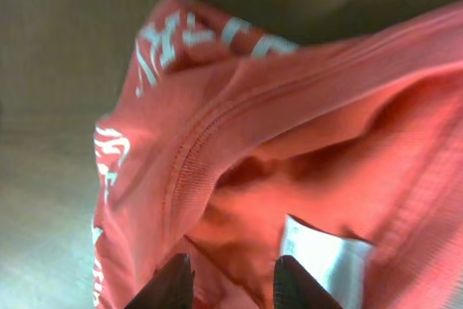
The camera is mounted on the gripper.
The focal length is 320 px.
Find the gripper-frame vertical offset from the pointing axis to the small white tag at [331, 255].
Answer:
In the gripper's own frame, the vertical correction needed to align with the small white tag at [331, 255] is 24 mm down.
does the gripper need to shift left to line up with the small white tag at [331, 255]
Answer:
nope
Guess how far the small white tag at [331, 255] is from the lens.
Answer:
The camera is 134 mm from the small white tag at [331, 255].
